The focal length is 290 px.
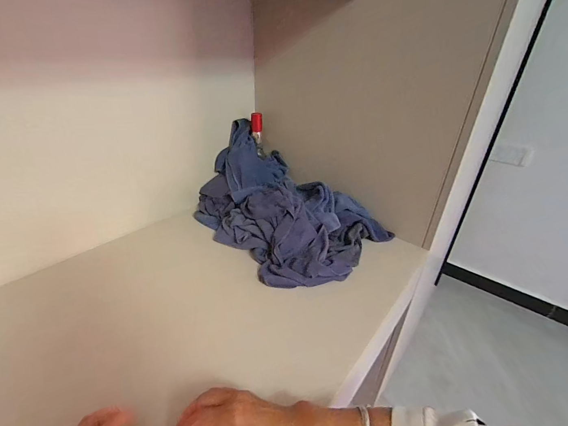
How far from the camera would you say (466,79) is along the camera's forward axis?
1.863 ft

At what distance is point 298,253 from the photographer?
0.62m

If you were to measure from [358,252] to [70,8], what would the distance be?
2.641 ft

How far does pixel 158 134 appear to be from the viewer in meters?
0.79

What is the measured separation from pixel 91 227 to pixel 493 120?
1.18 m

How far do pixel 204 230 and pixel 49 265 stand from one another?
354 millimetres

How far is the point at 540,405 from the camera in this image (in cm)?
113.3

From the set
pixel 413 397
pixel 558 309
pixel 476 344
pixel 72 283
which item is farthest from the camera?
pixel 476 344

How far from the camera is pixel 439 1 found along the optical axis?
59.6 centimetres

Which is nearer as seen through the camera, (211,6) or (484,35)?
(484,35)

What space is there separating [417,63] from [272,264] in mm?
566

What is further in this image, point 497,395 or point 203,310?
point 497,395

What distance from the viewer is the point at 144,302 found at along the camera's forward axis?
2.445 ft

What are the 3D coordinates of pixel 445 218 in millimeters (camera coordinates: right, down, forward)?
(770, 24, 1394)

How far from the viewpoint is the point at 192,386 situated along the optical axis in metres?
0.73

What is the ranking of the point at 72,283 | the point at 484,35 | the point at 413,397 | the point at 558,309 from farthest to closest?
the point at 558,309 > the point at 413,397 > the point at 72,283 > the point at 484,35

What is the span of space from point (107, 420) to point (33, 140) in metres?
0.59

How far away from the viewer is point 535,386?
119.8 centimetres

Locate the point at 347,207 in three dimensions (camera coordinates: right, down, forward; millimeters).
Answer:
(153, -13, 707)

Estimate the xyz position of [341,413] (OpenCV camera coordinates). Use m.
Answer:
(0.069, 0.241, 0.352)

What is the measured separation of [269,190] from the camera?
0.75 m

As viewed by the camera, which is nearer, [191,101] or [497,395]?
[191,101]

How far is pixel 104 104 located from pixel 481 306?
185.3 cm
